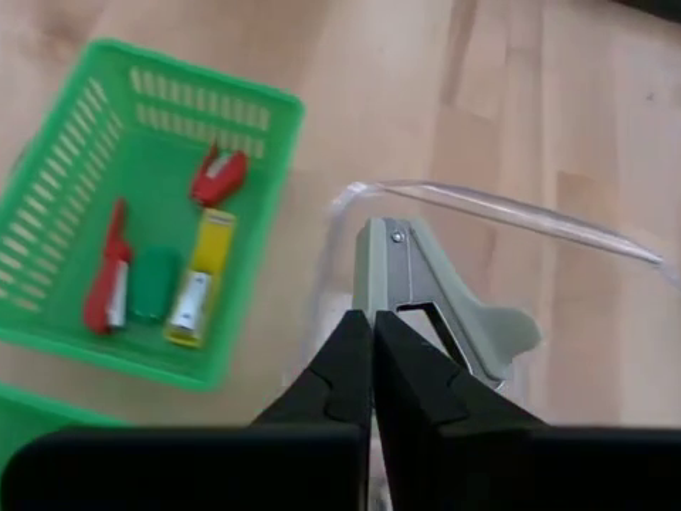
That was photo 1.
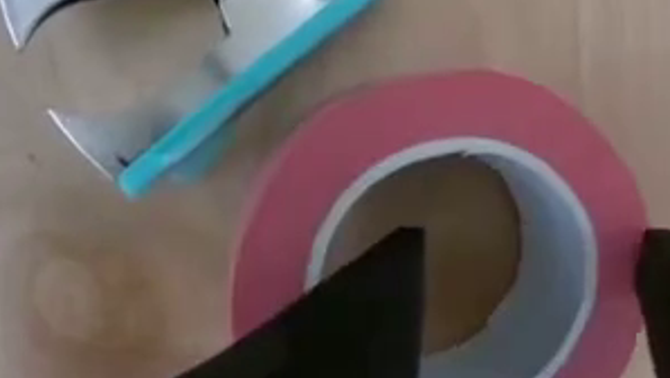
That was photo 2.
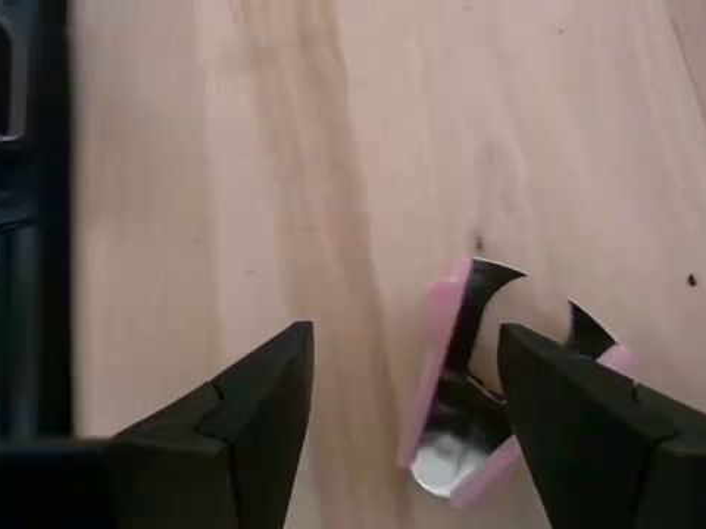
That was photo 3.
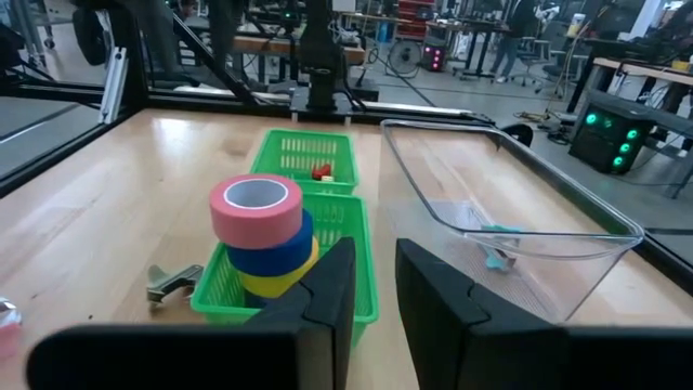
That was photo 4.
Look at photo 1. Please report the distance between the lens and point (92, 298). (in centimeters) 23 cm
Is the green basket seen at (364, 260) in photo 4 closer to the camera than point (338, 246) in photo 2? no
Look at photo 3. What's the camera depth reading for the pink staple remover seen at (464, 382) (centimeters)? 12 cm
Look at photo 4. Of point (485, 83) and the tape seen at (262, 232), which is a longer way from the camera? point (485, 83)
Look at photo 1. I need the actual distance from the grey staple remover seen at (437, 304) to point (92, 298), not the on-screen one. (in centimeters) 18 cm
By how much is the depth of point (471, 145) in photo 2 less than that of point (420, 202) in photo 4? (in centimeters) 15 cm
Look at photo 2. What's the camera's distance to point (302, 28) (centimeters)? 12 cm
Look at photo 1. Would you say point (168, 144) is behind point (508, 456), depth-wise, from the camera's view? yes
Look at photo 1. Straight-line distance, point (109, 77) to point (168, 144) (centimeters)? 5 cm
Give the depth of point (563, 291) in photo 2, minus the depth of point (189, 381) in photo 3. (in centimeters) -3 cm
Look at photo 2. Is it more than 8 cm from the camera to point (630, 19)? yes
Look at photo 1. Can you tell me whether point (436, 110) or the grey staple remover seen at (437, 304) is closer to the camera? the grey staple remover seen at (437, 304)
